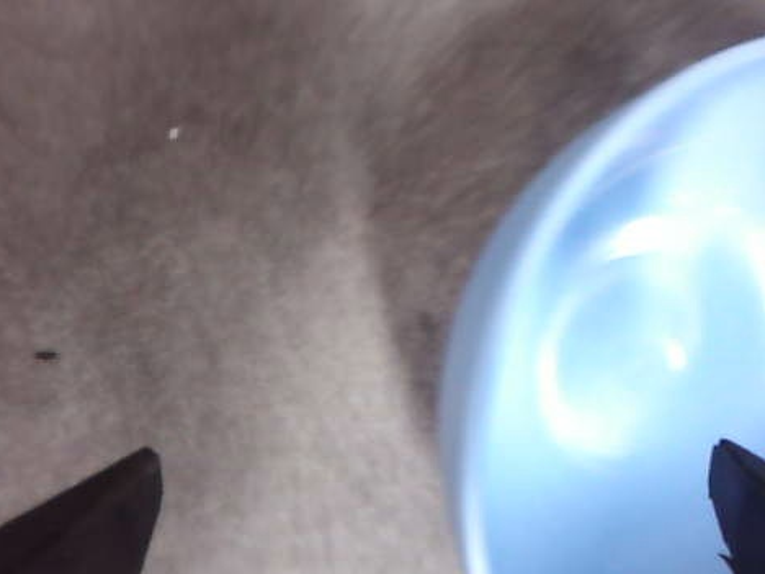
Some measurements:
How close are the fingertips to the bowl seen at [705, 368], distance-wise? [millimetres] Digits only. 79
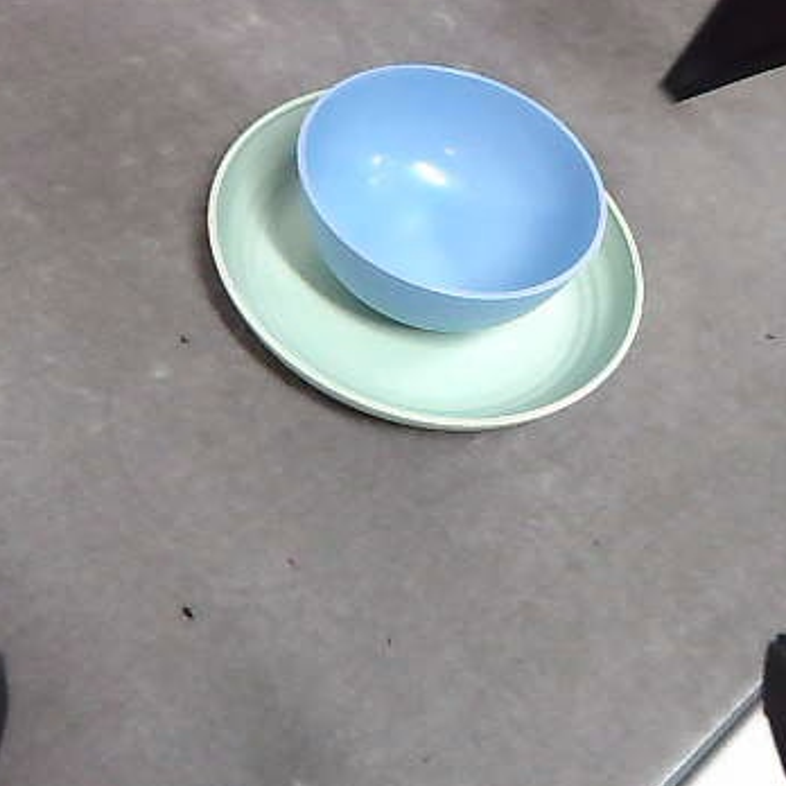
How close are the fingertips to the bowl seen at [443, 199], distance-wise? [millimetres] Digits only. 397
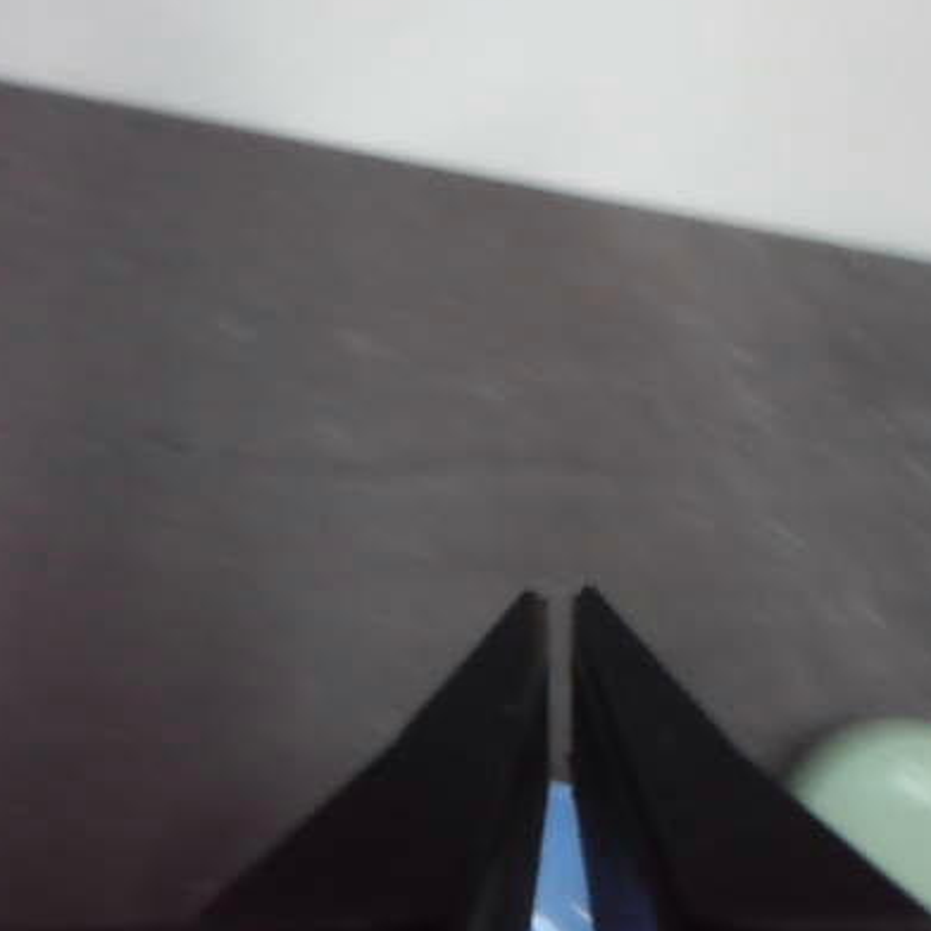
How close are the fingertips to the blue bowl seen at [560, 865], distance-wise? [millimetres] Digits only. 331
